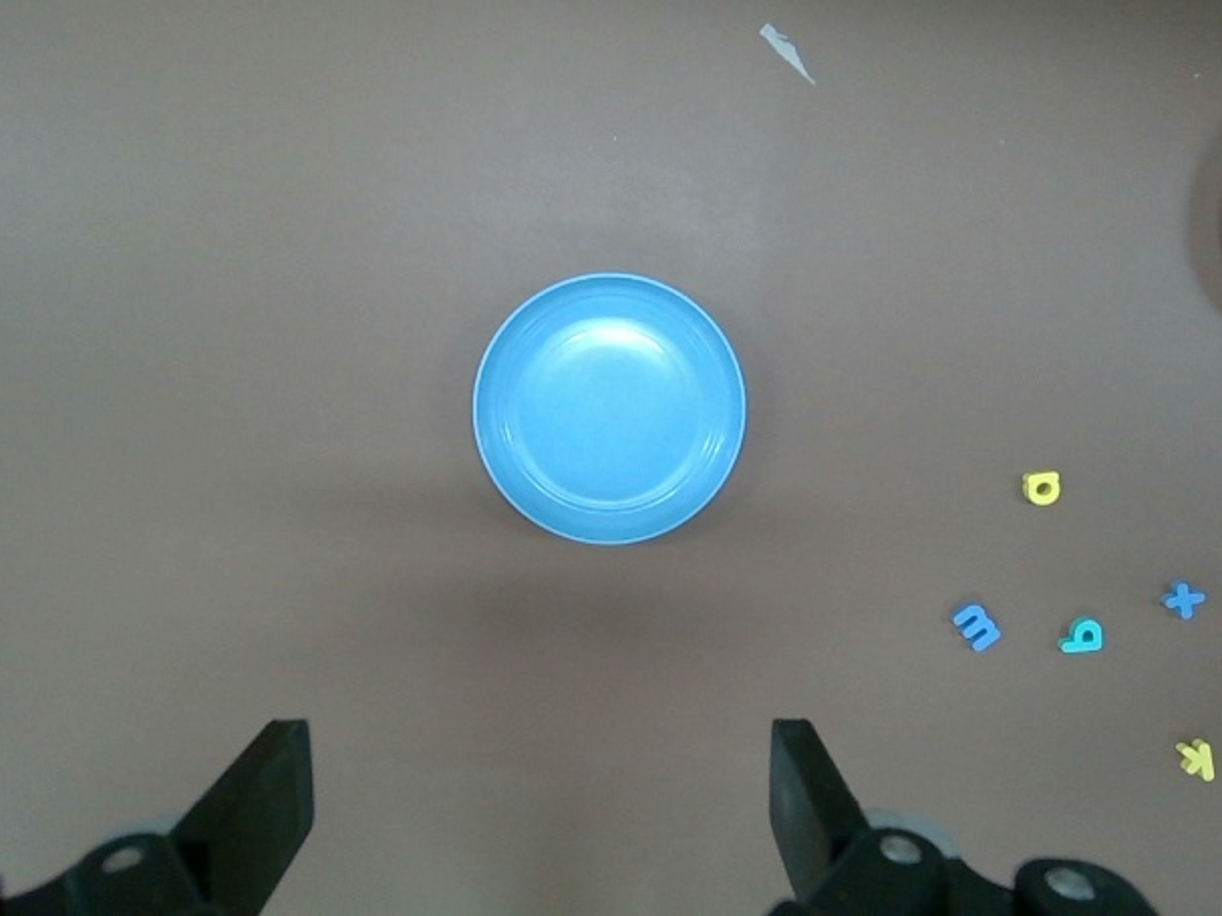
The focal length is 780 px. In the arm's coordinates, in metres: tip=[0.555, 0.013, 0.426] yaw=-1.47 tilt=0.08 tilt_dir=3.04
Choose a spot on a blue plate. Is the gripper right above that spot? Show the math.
Blue plate: at (606, 409)
Where the gripper would land: (587, 430)
Gap right in the picture ≈ 0.014 m
Gap up in the picture ≈ 0.015 m
Picture right, in the arm's axes = (cos(yaw), sin(yaw)) = (cos(-1.47), sin(-1.47)) = (0.101, -0.995)
Picture up, in the arm's axes = (-sin(yaw), cos(yaw)) = (0.995, 0.101)
Move = gap right * picture right + gap up * picture up = 0.014 * (0.101, -0.995) + 0.015 * (0.995, 0.101) = (0.016, -0.012) m
Goal = tip + move = (0.555, 0.013) + (0.016, -0.012) = (0.571, 0.001) m
Distance to move = sqrt(0.016^2 + (-0.012)^2) = 0.02000 m
Lined up (within 0.02 m)? 0.02000 >= 0.02, so no
